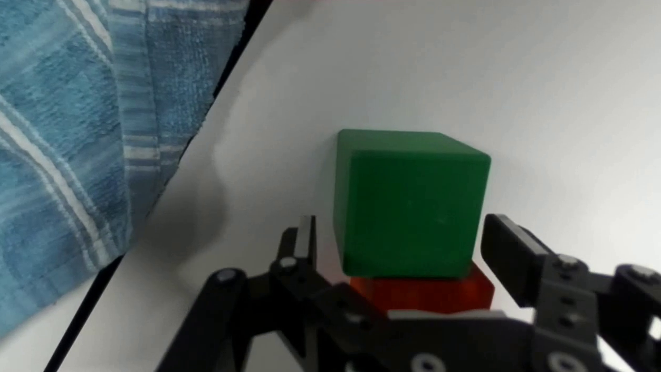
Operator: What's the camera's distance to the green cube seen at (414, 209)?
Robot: 129 millimetres.
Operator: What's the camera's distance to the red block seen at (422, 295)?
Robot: 140 millimetres.
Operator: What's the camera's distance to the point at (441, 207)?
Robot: 130 millimetres.
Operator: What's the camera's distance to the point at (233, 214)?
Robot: 178 millimetres.
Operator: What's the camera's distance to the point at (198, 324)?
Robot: 90 millimetres.
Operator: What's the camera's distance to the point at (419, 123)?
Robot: 170 millimetres.
